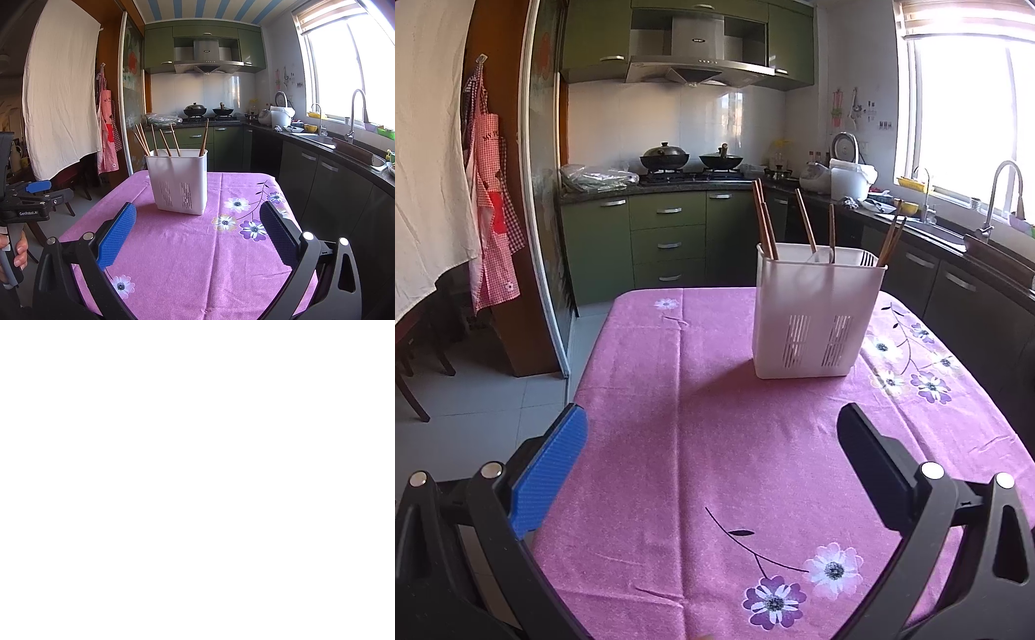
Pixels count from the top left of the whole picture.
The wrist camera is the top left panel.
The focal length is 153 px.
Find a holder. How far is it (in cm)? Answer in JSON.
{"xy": [181, 182], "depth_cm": 34.6}
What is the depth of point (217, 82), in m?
2.164
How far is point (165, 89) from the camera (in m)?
2.144
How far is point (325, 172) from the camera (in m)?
0.603
